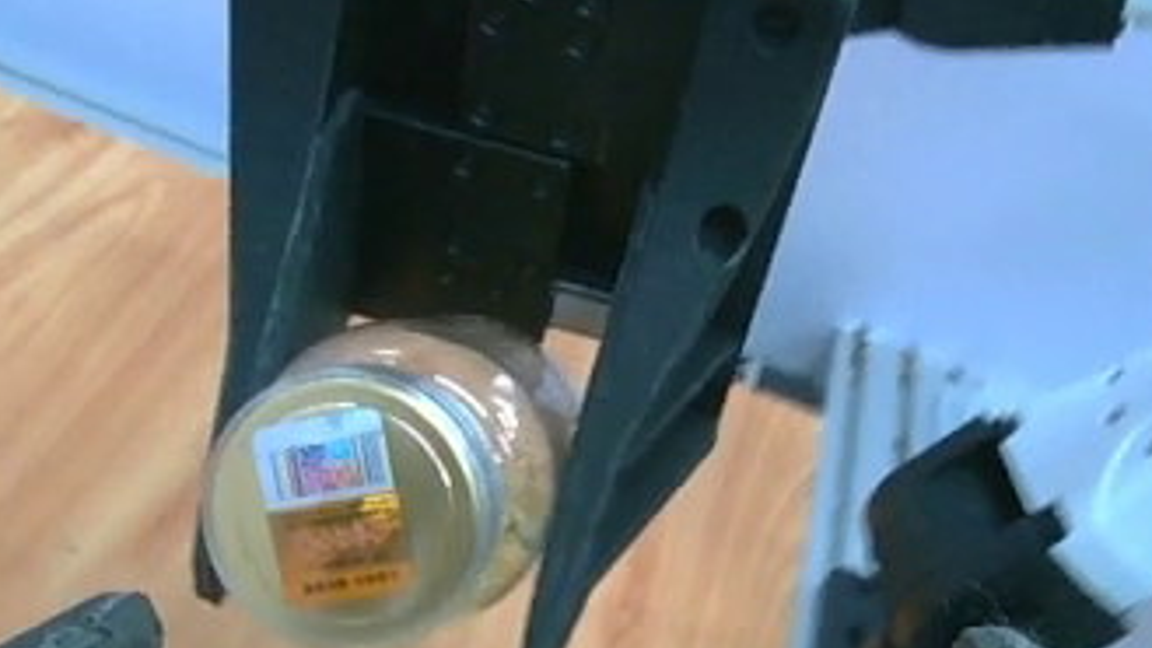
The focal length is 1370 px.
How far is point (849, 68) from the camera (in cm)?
70.7
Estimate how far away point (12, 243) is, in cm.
63.2
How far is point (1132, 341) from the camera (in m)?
0.766
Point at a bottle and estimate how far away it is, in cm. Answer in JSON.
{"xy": [379, 492], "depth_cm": 18.2}
